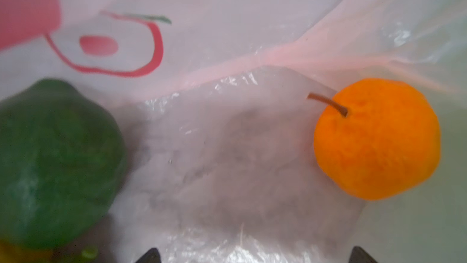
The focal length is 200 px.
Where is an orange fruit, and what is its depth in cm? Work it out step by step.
Location: (378, 147)
Opposite edges: (361, 80), (392, 195)
Apparent size = √((392 - 361)² + (195 - 80)²) = 119 px
Physical size ≈ 5.7 cm
Depth = focal length × physical size / apparent size = 200 × 5.7 / 119 = 9.6 cm
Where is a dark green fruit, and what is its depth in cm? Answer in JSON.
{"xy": [50, 151], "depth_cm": 10.2}
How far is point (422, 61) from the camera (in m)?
0.147
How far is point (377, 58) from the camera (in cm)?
14.9
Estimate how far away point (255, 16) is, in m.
0.158
